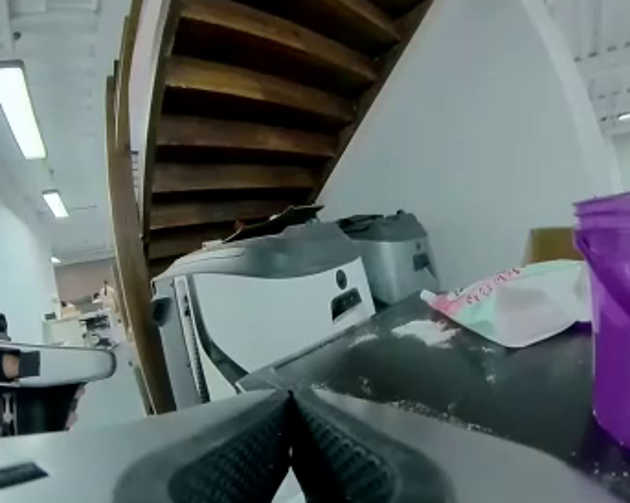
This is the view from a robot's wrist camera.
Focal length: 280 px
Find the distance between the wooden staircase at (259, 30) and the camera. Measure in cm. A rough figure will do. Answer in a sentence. The wooden staircase at (259, 30) is at a depth of 96cm.
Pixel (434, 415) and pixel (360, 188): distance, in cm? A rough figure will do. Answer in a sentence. Measured point to point, pixel (434, 415) and pixel (360, 188) are 162cm apart.
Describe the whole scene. A gripper points toward a dark table scattered with white powder, where a crumpled plastic bag and a purple bucket sit on the right. Behind the table, bulky white and grey machines stand beneath a wooden staircase. The room has white walls and long ceiling lights, with a cluttered work area in the distance on the left.
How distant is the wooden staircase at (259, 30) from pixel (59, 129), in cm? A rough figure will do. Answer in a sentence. Pixel (59, 129) and the wooden staircase at (259, 30) are 237cm apart.
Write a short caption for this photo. A gripper reaches toward a dark tabletop dusted with white powder, with large machines under a wooden staircase behind it.
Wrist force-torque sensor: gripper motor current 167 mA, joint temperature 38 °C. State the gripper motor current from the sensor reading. The gripper motor current is 167 mA.
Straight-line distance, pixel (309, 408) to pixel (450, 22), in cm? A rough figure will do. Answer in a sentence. The vector from pixel (309, 408) to pixel (450, 22) has a length of 179cm.
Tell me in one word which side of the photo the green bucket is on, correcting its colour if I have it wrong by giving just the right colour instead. Purple
